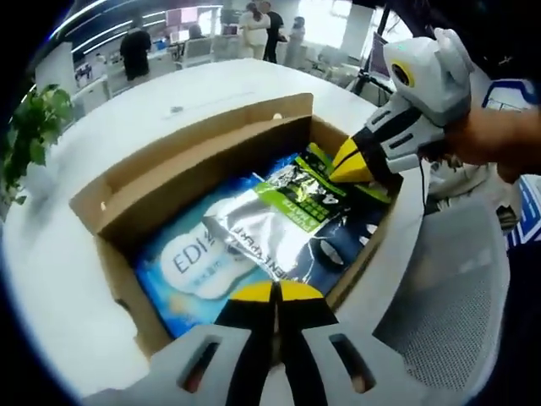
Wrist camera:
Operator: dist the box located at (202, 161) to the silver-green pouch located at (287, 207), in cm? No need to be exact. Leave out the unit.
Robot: 9
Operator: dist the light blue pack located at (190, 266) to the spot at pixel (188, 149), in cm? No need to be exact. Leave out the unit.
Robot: 21
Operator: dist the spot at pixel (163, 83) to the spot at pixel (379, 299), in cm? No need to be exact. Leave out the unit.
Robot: 97
